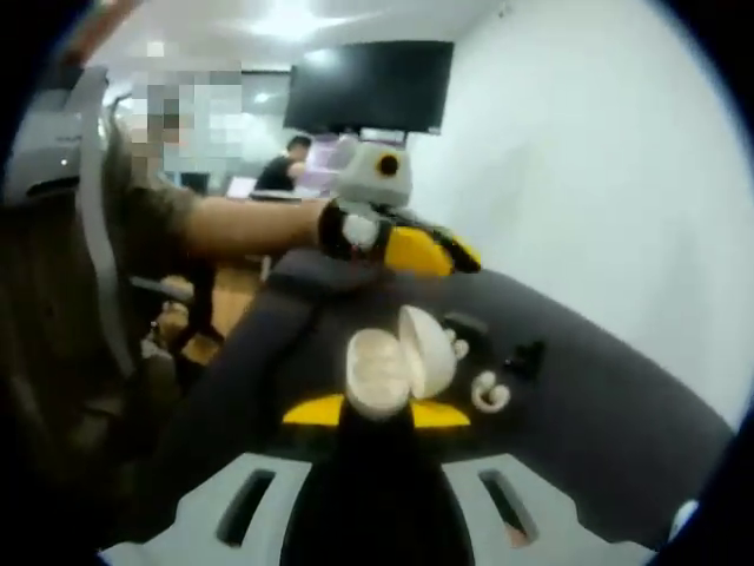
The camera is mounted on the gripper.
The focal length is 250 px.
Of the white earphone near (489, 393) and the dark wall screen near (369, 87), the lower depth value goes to the white earphone.
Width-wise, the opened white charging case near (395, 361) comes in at 5.1 cm.
